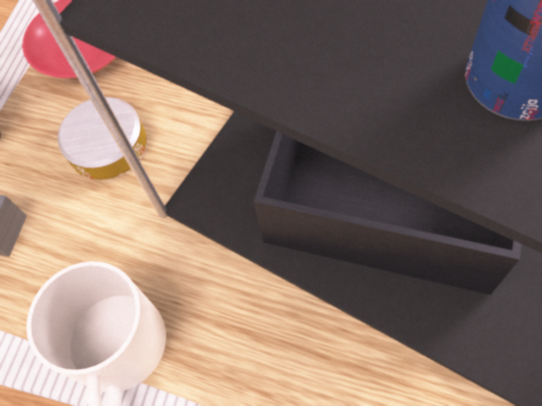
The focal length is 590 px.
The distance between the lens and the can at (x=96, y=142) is 59 cm.
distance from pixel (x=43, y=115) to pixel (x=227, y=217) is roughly 25 cm
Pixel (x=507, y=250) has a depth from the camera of 44 cm.
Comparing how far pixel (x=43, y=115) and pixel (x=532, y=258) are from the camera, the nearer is pixel (x=532, y=258).
